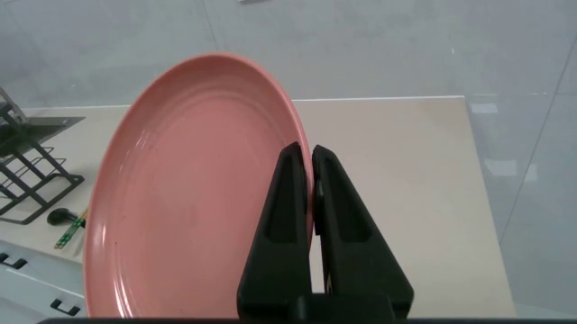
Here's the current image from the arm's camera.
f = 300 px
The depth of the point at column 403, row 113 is 650 mm.
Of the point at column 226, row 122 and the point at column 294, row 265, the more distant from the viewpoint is the point at column 226, row 122.
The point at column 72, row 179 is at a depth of 701 mm.
